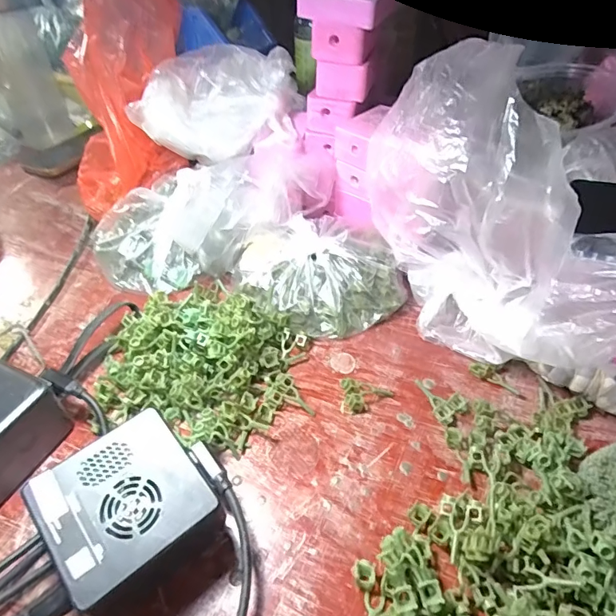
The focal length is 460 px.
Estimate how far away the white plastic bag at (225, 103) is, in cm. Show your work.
Opposite edges: (128, 119), (293, 66)
Actual size ≈ 16.8 cm
Size in pixels = √((293 − 128)² + (119 − 66)²) = 173 px
Distance from the camera = focal length × actual size ÷ size in pixels = 460 × 16.8 ÷ 173 = 44.7 cm
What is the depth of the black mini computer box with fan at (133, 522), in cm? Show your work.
Opposite edges: (50, 557), (197, 467)
Actual size ≈ 9.4 cm
Size in pixels = √((197 − 50)² + (557 − 467)²) = 172 px
Distance from the camera = focal length × actual size ÷ size in pixels = 460 × 9.4 ÷ 172 = 25.1 cm
